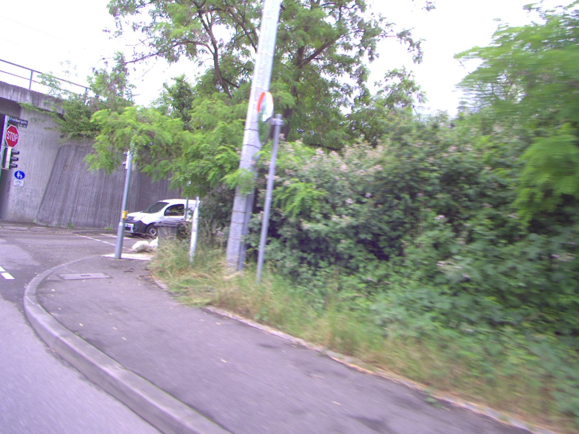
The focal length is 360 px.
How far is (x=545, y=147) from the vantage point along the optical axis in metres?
3.36

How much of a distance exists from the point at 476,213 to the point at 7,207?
69.6 ft

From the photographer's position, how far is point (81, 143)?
18.0 metres

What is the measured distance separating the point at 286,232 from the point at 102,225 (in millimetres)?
14002

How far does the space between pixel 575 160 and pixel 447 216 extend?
2627 mm

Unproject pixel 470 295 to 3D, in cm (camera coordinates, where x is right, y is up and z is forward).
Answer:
(234, -97, 445)

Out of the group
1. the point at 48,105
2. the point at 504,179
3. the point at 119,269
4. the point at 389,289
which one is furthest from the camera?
the point at 48,105

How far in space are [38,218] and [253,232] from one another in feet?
52.3

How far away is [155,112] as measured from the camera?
8.33 m

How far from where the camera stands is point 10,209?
17.6m

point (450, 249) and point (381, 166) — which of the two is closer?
point (450, 249)

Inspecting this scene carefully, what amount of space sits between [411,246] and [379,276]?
2.29 feet

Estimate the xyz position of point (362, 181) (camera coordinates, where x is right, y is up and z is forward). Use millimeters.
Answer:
(1260, 598, 6118)

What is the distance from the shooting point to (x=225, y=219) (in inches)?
336

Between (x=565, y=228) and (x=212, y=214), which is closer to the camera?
(x=565, y=228)

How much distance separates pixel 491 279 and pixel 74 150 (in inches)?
757

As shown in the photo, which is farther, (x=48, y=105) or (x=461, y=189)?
(x=48, y=105)

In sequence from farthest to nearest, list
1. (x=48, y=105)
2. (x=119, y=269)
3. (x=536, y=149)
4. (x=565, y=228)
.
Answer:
(x=48, y=105) > (x=119, y=269) > (x=565, y=228) > (x=536, y=149)

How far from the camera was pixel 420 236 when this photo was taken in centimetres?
573

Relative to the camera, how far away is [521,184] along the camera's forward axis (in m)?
4.50

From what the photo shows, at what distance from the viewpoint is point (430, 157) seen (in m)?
5.65

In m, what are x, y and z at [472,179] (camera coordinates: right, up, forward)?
(2.85, 0.55, 5.39)

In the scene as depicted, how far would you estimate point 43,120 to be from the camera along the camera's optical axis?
60.9 ft
